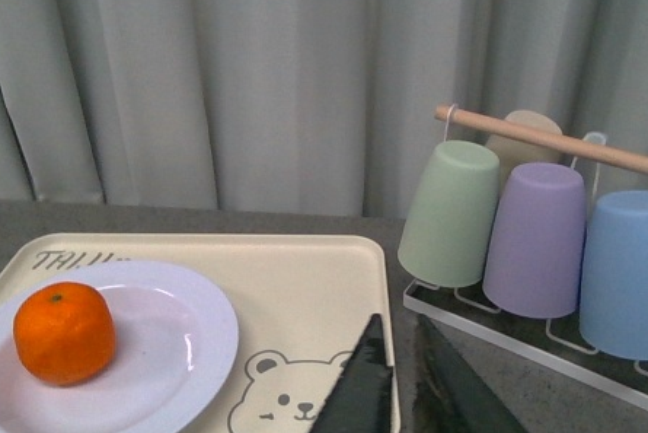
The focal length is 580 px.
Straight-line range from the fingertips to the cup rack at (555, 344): 17.3 in.
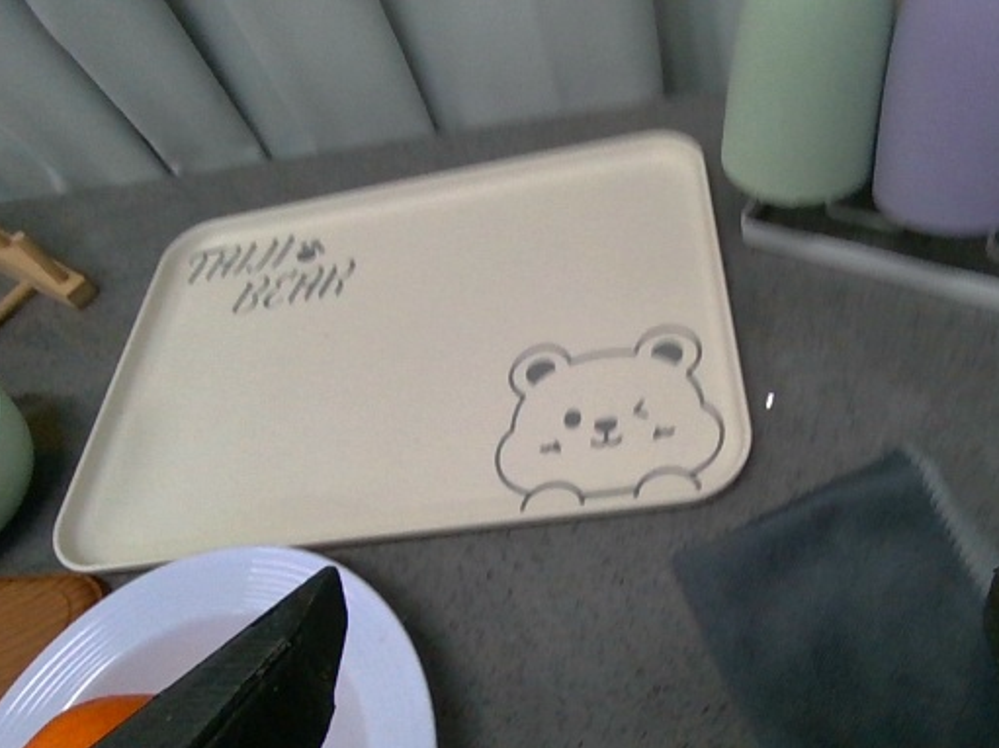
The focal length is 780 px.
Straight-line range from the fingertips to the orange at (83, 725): 11.9 in.
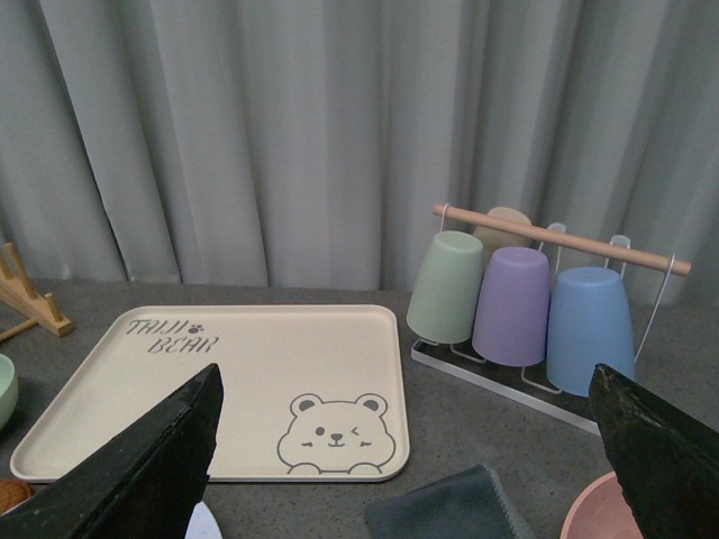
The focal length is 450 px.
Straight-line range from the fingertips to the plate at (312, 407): 15.7 in.
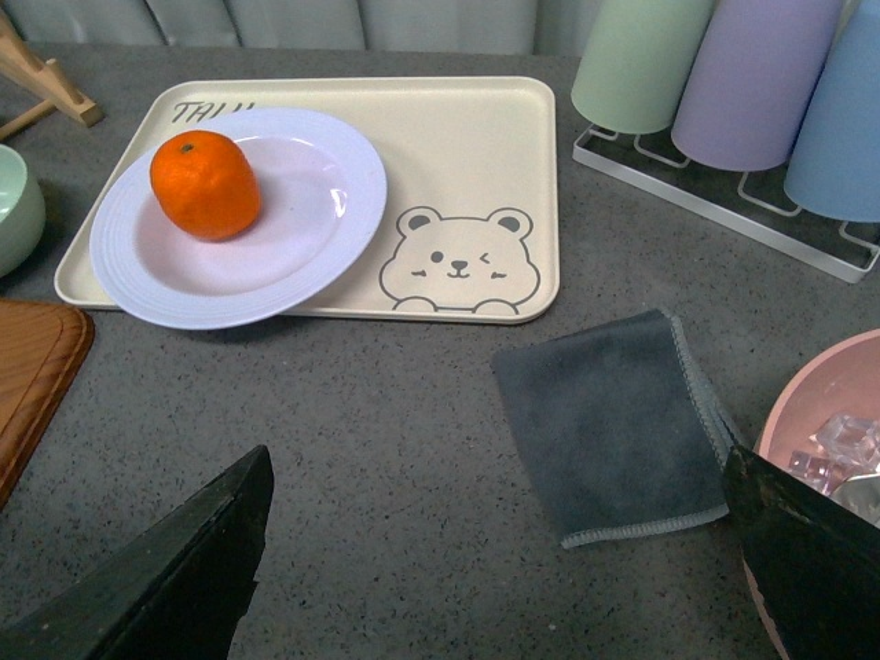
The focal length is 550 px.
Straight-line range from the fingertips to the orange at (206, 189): 13.6 in.
